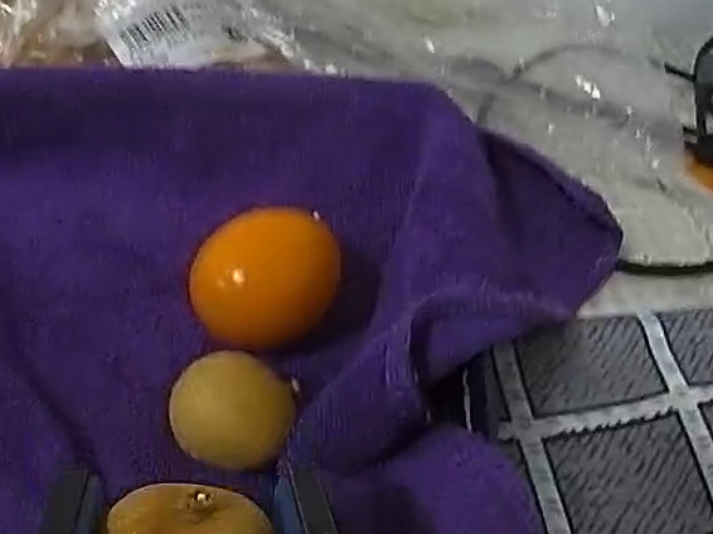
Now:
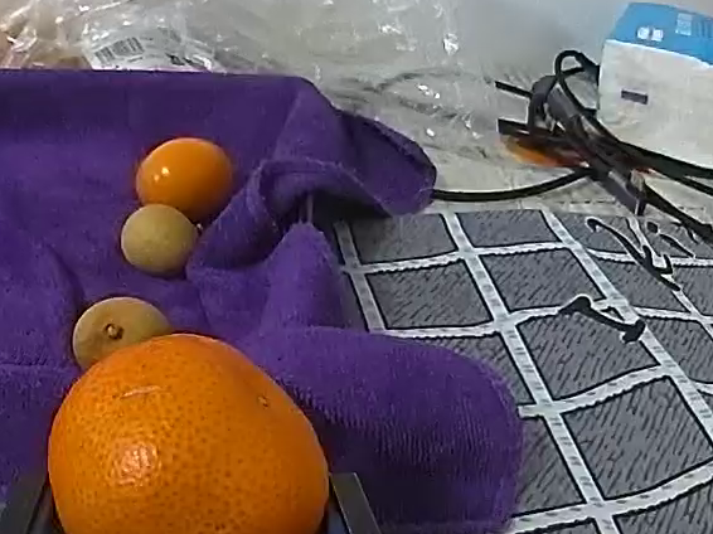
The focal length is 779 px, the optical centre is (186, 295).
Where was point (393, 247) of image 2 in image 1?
[577, 383]
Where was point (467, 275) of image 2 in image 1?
[684, 442]
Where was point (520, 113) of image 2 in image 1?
[688, 109]
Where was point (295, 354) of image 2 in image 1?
out of view
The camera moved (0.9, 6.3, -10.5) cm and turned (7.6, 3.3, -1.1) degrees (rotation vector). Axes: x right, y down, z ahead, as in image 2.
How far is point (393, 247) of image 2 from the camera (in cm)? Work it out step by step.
In image 1: (577, 383)
Lens distortion: too large to triangulate
Estimated depth: about 27.5 cm
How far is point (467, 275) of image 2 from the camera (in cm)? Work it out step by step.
In image 1: (684, 442)
Lens distortion: too large to triangulate
Estimated depth: about 25.7 cm
